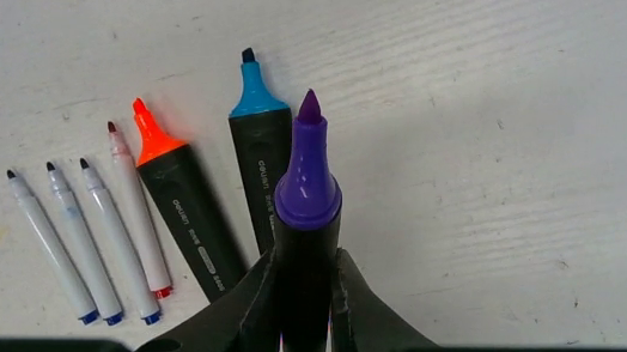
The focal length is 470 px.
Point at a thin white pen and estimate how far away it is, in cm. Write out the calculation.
Location: (58, 258)
Edge pixels: (13, 172), (91, 321)
Size in the image = √((91 − 13)² + (321 − 172)²) = 168 px
Physical size ≈ 8.6 cm
Distance from the camera = focal length × physical size / size in the image = 470 × 8.6 / 168 = 24.1 cm
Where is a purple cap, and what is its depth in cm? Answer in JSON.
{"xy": [308, 194], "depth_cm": 10.4}
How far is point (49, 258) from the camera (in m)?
0.244
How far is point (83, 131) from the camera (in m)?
0.228
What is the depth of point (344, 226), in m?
0.215
